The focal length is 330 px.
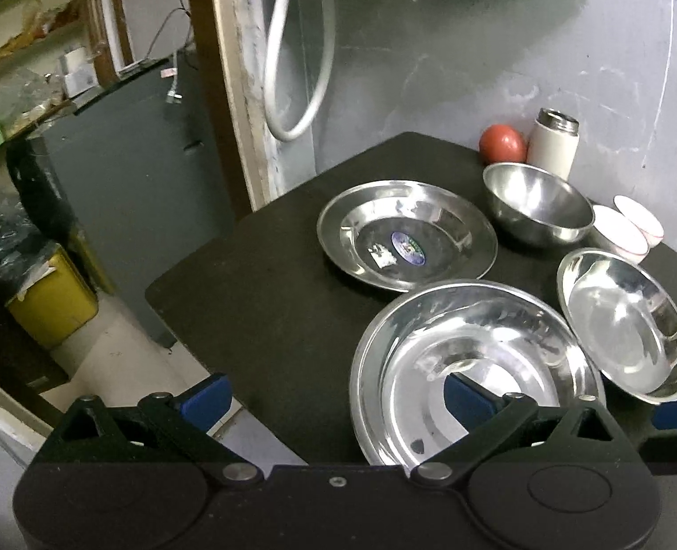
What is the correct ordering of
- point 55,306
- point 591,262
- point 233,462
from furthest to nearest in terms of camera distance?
point 55,306, point 591,262, point 233,462

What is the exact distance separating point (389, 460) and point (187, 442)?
0.115m

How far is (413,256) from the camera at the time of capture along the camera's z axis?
0.290 meters

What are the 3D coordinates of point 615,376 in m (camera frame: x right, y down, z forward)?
(0.198, 0.068, 0.167)

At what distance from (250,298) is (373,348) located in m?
0.117

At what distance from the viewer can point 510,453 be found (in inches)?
2.31

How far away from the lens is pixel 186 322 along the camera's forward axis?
0.244 m

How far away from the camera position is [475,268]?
0.837 ft

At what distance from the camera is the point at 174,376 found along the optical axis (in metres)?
1.027

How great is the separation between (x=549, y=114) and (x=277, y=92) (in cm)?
48.1

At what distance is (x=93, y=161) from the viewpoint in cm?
63.0

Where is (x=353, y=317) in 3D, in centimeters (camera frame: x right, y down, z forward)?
(1.1, 3.1, 24.4)

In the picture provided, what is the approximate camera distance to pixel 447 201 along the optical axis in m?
0.319

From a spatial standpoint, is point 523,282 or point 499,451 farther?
point 523,282

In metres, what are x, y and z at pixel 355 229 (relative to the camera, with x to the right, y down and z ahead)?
(0.016, -0.043, 0.312)

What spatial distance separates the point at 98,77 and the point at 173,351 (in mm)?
1333

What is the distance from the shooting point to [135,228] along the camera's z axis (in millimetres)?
831

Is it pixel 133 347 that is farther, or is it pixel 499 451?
pixel 133 347

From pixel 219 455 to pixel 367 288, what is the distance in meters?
0.210

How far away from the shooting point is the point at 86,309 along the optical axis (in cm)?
117.0

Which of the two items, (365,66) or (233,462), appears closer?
(233,462)

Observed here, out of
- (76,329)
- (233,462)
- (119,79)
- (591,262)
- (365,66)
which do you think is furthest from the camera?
(76,329)

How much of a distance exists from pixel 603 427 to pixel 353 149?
659mm
